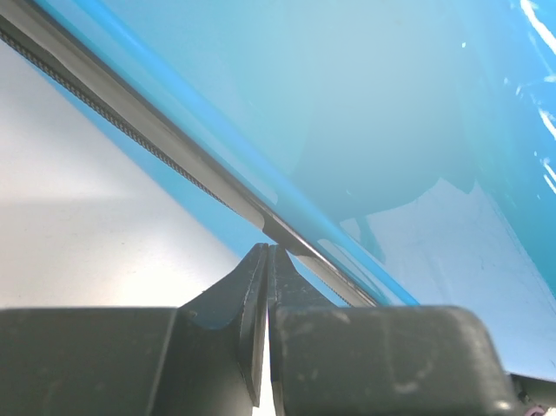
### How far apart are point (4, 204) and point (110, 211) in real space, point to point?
around 2.0 inches

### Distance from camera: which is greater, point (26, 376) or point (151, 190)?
point (151, 190)

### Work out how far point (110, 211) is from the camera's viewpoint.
around 8.0 inches

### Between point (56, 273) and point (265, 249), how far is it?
around 4.9 inches

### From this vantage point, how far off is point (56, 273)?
around 7.1 inches

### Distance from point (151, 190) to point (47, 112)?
around 2.8 inches

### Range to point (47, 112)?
around 7.7 inches

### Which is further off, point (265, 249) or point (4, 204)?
point (4, 204)

